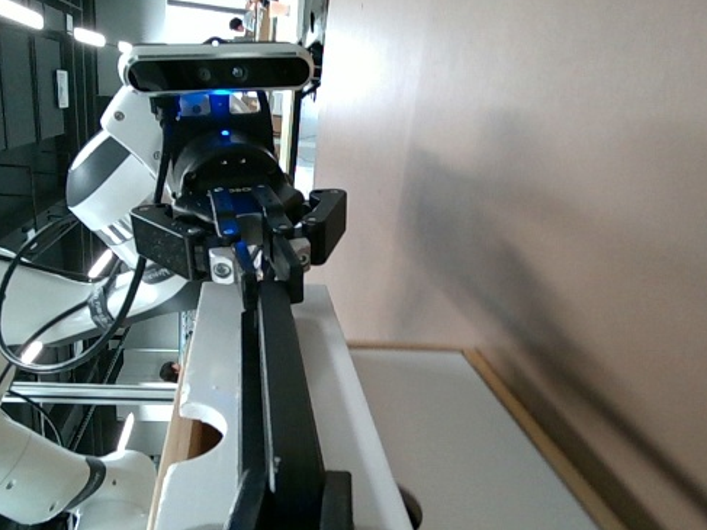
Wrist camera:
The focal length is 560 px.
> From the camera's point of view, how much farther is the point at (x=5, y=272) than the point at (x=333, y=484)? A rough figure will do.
339 mm
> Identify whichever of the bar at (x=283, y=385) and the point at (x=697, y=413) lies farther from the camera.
The point at (x=697, y=413)
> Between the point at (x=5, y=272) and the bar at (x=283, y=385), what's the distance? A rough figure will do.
414 mm
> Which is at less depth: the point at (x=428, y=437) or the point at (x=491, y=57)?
The point at (x=428, y=437)
